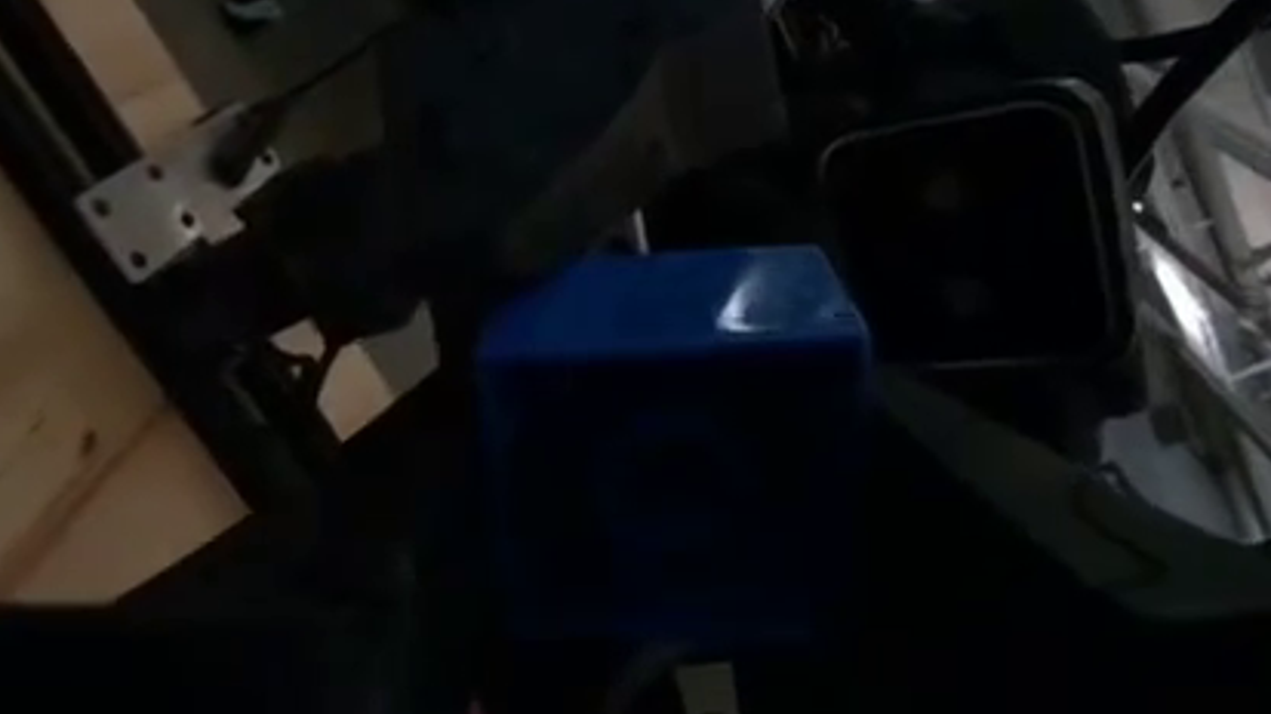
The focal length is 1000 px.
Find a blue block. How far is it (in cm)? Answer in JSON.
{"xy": [675, 364], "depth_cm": 8.3}
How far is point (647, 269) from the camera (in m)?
0.10
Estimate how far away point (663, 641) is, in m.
0.10
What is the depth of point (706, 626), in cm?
9.1
